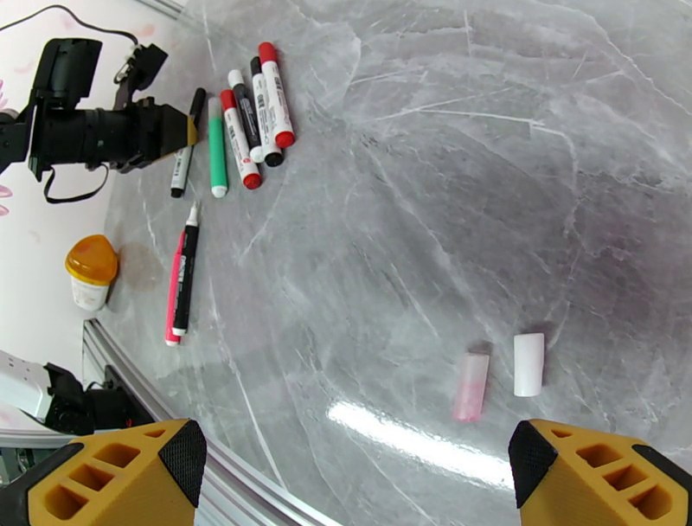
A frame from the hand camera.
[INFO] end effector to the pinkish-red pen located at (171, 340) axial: 21.1 centimetres.
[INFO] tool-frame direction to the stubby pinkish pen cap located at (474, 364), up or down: Down.
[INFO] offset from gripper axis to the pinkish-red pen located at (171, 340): Left by 19.5 centimetres, then down by 14.2 centimetres.
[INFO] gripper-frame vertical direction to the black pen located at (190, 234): Down.
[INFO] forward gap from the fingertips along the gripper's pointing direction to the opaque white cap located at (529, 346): 6.9 centimetres.
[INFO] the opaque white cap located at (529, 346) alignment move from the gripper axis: Right by 8.3 centimetres, then down by 2.6 centimetres.
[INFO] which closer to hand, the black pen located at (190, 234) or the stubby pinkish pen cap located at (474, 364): The stubby pinkish pen cap.
